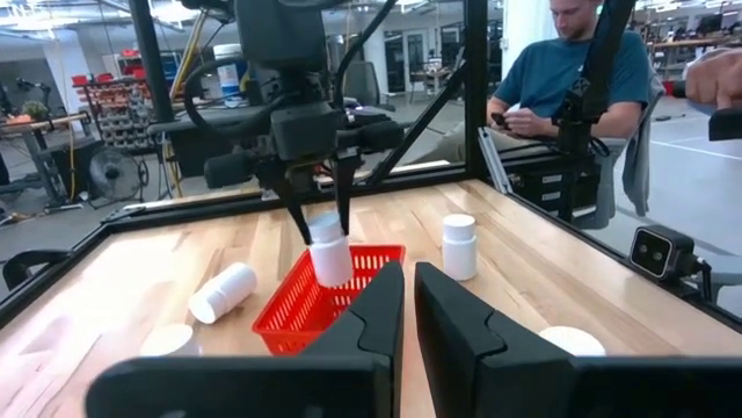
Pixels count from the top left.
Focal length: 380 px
Is the gripper currently to the right of the bottle, so that it must move left? Answer: Yep.
Should the TCP slide left or right to align with the basket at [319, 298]? Answer: Left.
In the gripper's frame, what's the up/down move from the current aim to the basket? Answer: Down 6.9 inches.
Along the gripper's pointing direction, how far is the fingertip plane from the basket? Answer: Around 10.3 inches.
Along the approach vector, what's the offset from the TCP to the bottle? Answer: Around 9.0 inches.
